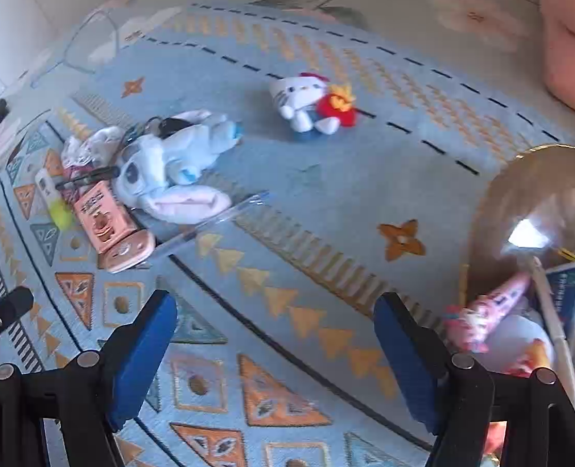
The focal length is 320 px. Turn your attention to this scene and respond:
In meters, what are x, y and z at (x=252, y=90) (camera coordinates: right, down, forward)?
(-0.040, -0.164, 0.340)

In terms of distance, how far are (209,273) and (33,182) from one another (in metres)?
0.317

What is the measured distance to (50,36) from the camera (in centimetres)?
95.3

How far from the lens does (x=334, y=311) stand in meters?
0.232

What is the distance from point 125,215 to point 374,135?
0.819 feet

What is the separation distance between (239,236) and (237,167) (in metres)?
0.072

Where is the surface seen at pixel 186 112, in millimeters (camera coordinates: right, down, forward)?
(-111, -132, 319)

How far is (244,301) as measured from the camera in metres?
0.243

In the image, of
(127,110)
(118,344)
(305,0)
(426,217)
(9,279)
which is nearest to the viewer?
(118,344)

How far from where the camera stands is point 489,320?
0.464ft

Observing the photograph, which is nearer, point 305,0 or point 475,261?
point 475,261

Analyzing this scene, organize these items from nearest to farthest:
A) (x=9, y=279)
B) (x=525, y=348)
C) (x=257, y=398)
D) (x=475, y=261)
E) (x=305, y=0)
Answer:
(x=525, y=348)
(x=475, y=261)
(x=257, y=398)
(x=9, y=279)
(x=305, y=0)

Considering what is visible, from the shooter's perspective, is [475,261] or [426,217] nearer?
[475,261]

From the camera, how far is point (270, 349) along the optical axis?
226mm

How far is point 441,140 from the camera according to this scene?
28.1cm

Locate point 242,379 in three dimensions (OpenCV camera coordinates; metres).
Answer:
(-0.033, 0.110, 0.219)

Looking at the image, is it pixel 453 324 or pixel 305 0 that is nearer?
pixel 453 324

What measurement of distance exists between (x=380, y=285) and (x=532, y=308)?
0.125m

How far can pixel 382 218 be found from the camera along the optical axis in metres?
0.257

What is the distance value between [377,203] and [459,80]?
216mm

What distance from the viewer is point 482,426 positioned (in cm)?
5.2

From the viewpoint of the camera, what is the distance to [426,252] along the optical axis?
240 mm

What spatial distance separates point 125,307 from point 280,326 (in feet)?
0.457
